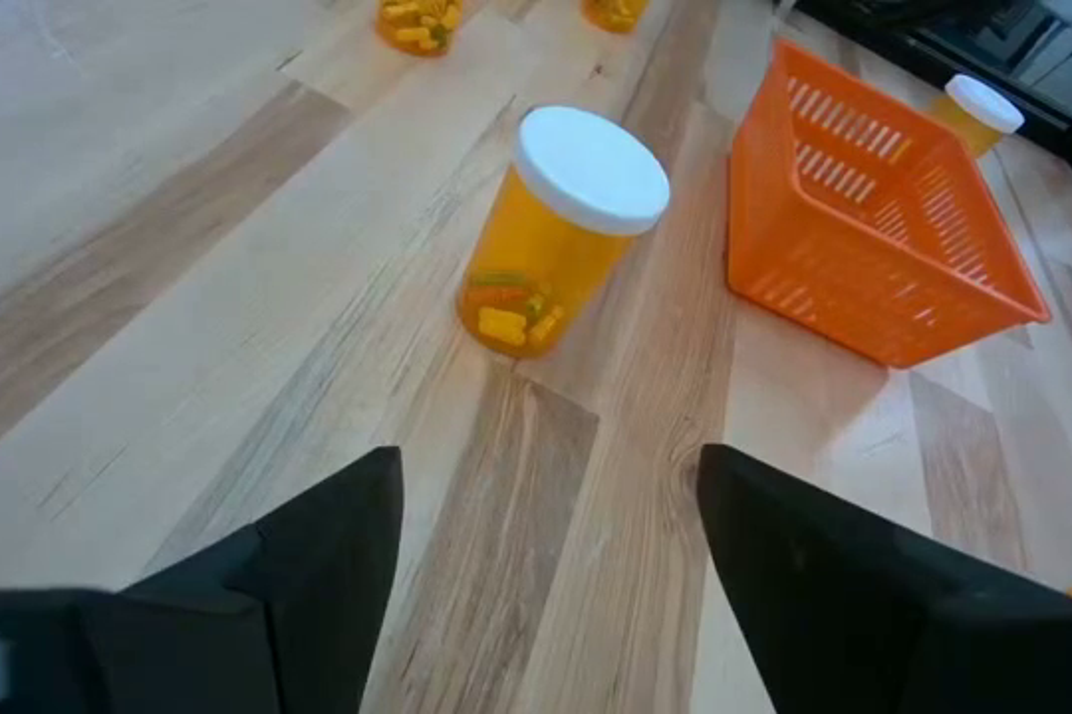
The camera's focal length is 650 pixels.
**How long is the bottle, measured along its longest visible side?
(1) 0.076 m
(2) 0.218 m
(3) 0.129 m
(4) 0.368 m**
1

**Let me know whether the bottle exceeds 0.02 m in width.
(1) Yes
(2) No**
1

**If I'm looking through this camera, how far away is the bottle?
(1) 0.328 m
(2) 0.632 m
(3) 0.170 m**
3

